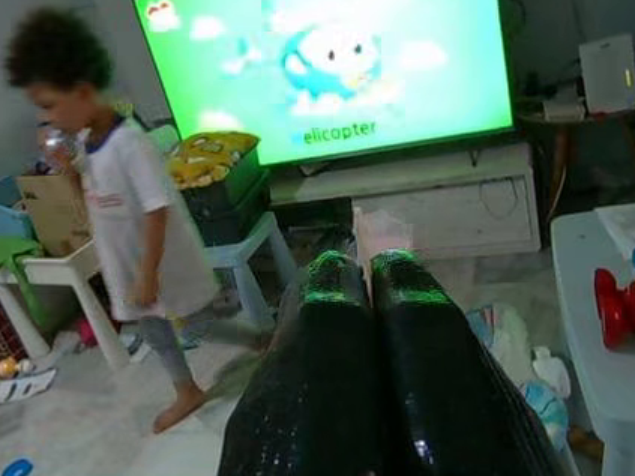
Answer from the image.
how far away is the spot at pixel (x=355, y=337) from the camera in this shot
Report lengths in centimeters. 6.9 cm
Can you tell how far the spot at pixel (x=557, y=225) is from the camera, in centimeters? 103.1 cm
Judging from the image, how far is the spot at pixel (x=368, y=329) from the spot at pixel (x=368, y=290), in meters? 0.015 m
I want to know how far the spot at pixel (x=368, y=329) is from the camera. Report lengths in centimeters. 7.2 cm
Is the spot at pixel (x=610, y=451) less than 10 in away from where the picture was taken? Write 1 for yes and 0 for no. 0
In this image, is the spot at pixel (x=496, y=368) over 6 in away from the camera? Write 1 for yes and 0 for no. 0
